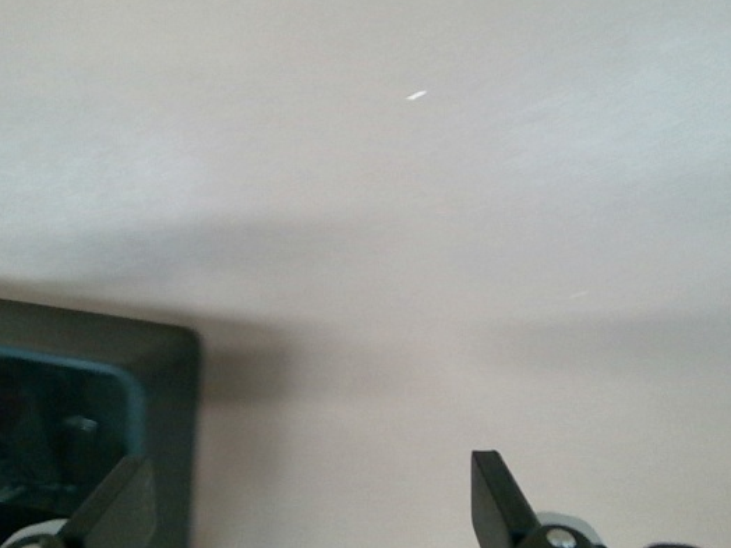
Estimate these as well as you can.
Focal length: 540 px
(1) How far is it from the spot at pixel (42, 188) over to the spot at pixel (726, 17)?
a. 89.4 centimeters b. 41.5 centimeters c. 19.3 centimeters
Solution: b.
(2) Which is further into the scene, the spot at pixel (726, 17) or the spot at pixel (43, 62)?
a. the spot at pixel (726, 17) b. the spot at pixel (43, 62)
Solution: b.
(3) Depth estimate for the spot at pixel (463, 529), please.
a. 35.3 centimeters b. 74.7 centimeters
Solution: a.
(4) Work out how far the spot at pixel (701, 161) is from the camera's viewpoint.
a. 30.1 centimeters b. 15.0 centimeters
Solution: a.
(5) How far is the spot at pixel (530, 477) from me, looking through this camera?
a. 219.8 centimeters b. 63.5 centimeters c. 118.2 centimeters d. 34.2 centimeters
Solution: d.
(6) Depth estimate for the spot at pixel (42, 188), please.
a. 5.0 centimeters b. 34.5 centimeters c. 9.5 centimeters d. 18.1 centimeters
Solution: b.
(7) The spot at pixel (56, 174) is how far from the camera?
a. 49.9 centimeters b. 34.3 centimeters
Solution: b.
